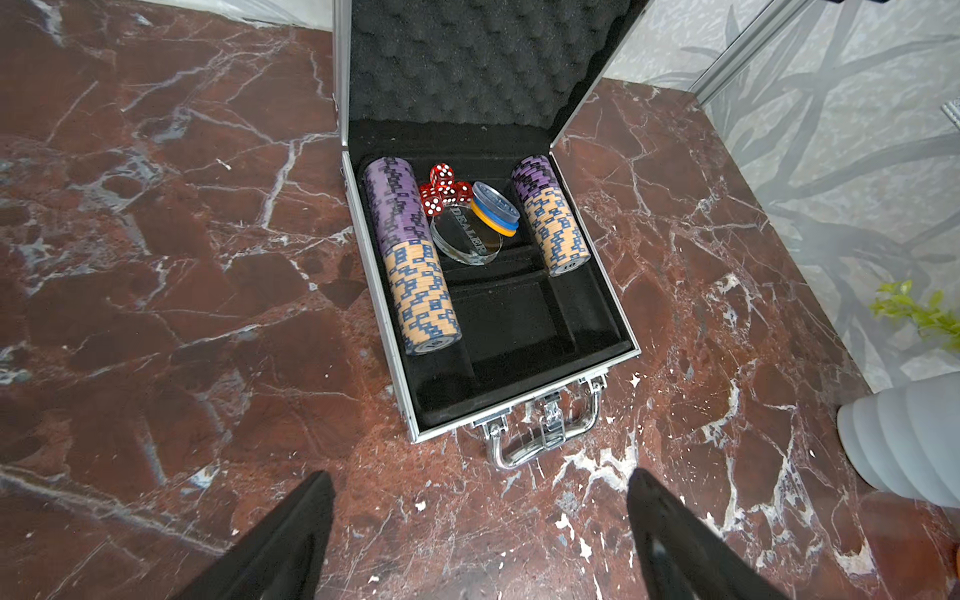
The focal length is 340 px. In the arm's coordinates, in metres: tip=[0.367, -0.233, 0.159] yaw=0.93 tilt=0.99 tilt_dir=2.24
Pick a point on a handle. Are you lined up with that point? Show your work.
Handle: at (550, 445)
Spot straight below the gripper: (396, 484)
Error right in the picture ≈ 0.110 m
Error up in the picture ≈ 0.023 m
Picture right, in the arm's axes = (cos(yaw), sin(yaw)) = (cos(0.93), sin(0.93)) = (0.598, 0.802)
Picture up, in the arm's axes = (-sin(yaw), cos(yaw)) = (-0.802, 0.598)
Move = error right × picture right + error up × picture up = 0.110 × (0.598, 0.802) + 0.023 × (-0.802, 0.598) = (0.047, 0.102) m
Goal = tip + move = (0.367, -0.233) + (0.047, 0.102) = (0.414, -0.131) m
Length of the move = √(0.047² + 0.102²) = 0.112 m
Lined up (within 0.02 m)? 0.112 ≥ 0.02, so no
